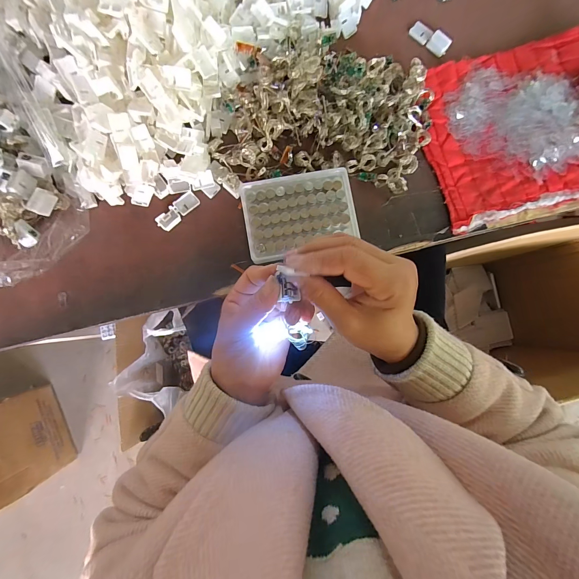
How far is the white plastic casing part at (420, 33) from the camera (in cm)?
40.1
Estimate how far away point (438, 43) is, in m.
0.392
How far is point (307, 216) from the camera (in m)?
0.349
